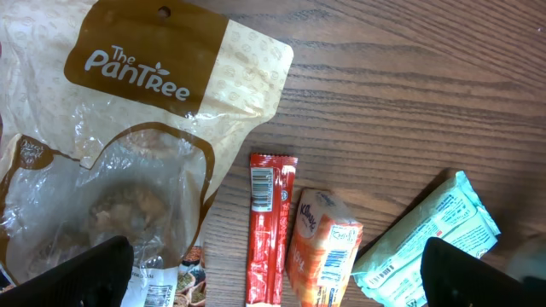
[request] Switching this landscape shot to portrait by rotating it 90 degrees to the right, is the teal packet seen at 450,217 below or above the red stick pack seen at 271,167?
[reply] below
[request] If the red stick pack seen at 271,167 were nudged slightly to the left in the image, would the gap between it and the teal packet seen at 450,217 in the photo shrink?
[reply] no
